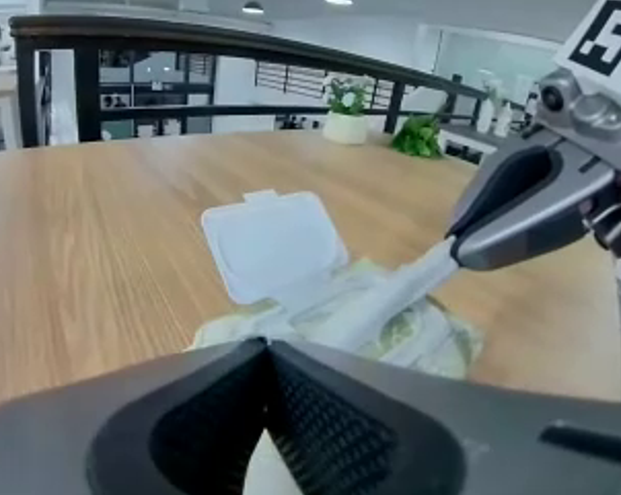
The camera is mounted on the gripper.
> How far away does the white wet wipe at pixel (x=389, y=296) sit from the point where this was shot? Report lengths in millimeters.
Maybe 176 mm.
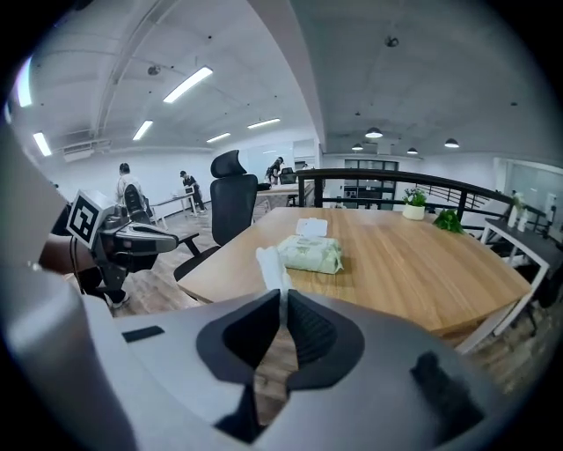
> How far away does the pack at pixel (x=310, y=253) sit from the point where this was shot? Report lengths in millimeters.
Maybe 310 mm.
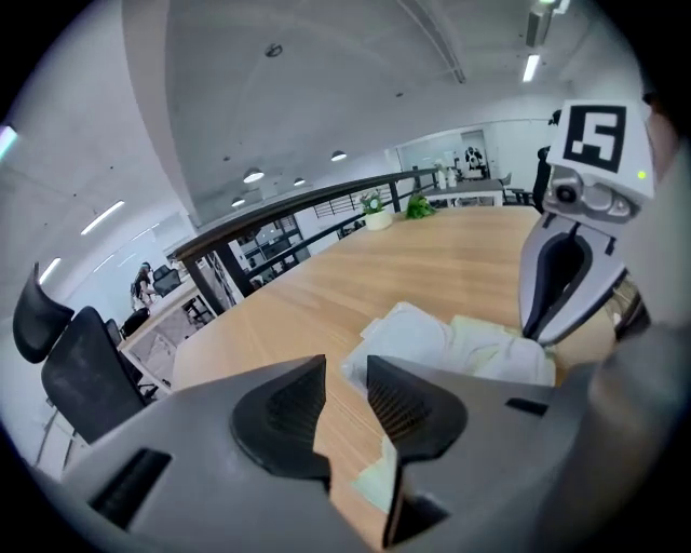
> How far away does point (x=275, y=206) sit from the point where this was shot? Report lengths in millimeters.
Maybe 674 mm.
